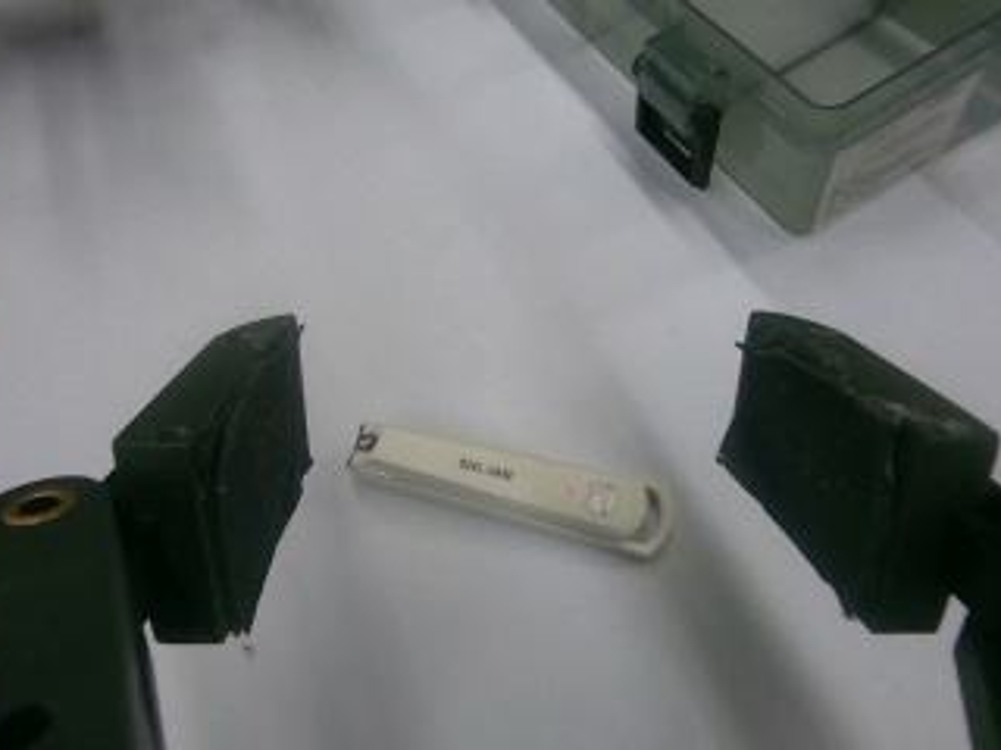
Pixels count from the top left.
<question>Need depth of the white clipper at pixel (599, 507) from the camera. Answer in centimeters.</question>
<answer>13.4 cm</answer>
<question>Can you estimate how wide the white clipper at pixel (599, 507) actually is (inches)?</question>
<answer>0.5 in</answer>
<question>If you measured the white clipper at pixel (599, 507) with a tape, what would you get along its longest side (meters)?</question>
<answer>0.069 m</answer>
